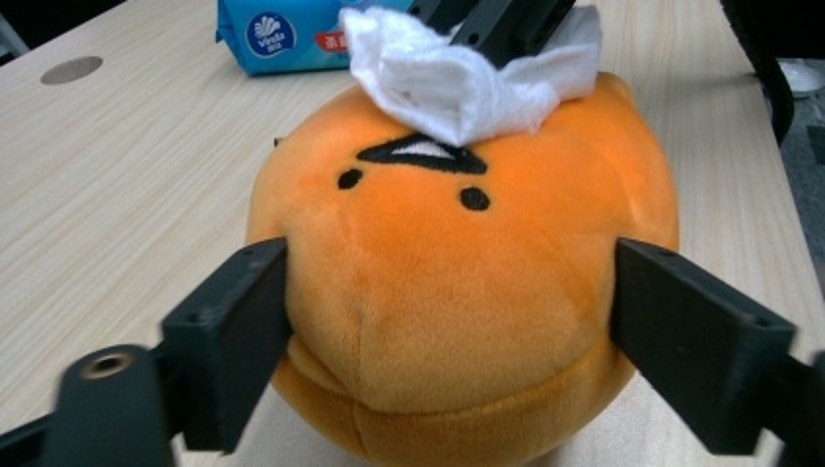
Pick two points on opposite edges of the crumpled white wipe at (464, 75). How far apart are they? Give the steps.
Real span ≈ 6.4 cm
Opposite edges: (353, 75), (596, 75)
Apparent span = 596 − 353 = 243 px
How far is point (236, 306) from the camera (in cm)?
6.5
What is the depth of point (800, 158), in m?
1.113
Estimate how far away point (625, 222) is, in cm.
8.9
